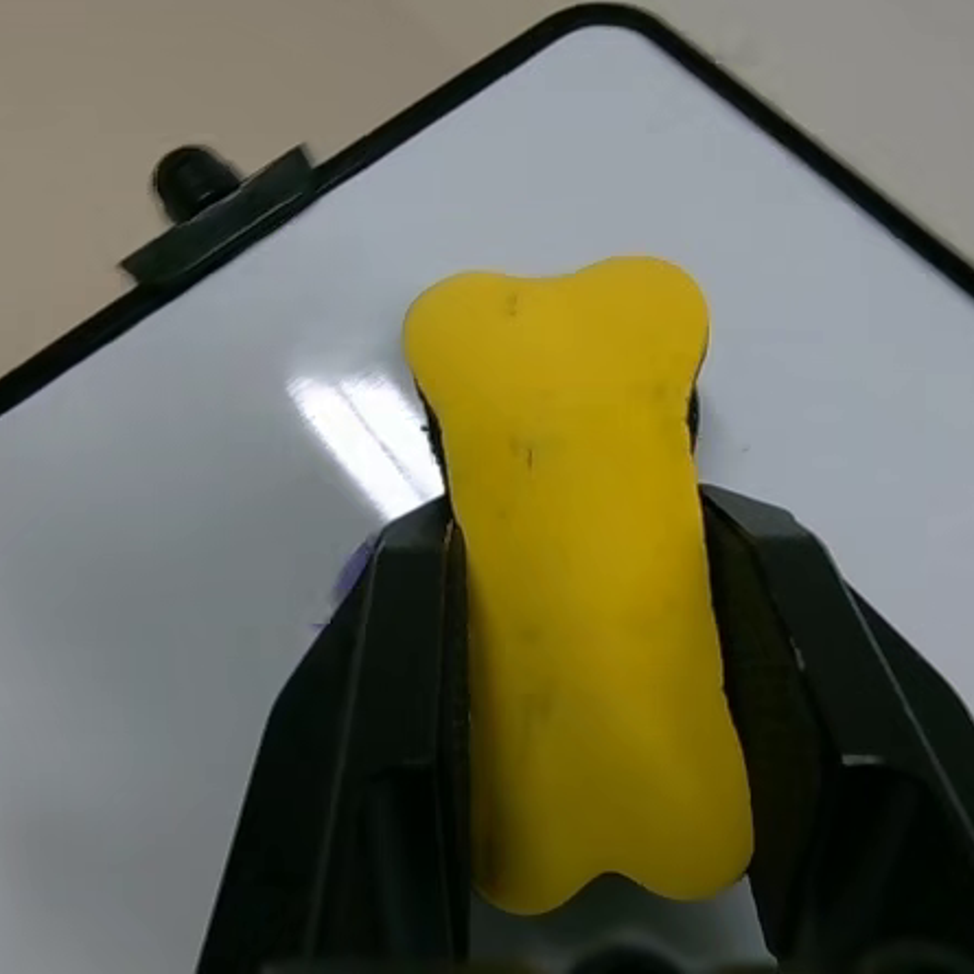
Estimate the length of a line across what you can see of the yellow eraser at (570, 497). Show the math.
Physical size ≈ 6.3 cm
Edge pixels: (551, 280), (603, 873)
Apparent size = sqrt((603 - 551)^2 + (873 - 280)^2) = 595 px
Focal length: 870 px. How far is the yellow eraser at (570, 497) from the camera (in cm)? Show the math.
Distance = focal length * physical size / apparent size = 870 * 6.3 / 595 = 9.2 cm
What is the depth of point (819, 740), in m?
0.06
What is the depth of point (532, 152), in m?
0.13
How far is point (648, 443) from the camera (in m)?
0.09
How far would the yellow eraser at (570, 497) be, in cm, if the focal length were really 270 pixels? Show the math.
Distance = focal length * physical size / apparent size = 270 * 6.3 / 595 = 2.9 cm
